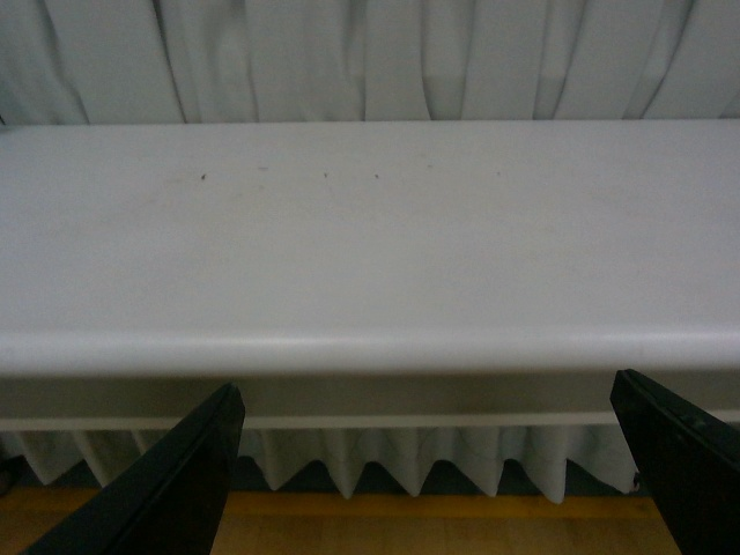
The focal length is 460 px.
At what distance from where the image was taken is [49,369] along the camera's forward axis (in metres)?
0.26

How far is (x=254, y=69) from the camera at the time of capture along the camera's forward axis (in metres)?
0.52

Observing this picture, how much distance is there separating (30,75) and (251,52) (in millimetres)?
268

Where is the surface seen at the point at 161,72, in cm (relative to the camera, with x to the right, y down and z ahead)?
(-24.6, -24.8, 53.7)

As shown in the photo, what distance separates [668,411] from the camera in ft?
0.27

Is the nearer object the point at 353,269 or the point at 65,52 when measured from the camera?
the point at 353,269

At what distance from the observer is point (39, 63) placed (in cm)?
52.9

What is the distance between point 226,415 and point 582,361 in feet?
0.73

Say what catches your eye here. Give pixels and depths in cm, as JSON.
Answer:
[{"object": "zigzag cloth skirt", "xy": [408, 458], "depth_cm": 85.4}]

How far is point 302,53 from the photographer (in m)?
0.53

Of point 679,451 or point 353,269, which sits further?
point 353,269

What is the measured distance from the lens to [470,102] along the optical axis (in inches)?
22.54

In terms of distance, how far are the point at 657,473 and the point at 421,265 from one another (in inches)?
9.91

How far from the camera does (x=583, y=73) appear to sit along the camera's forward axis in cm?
53.4

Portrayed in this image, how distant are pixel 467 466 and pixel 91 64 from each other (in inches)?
34.13

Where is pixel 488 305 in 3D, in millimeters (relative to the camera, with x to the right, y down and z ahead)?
(74, 14, 290)

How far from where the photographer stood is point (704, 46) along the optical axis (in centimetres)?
51.5
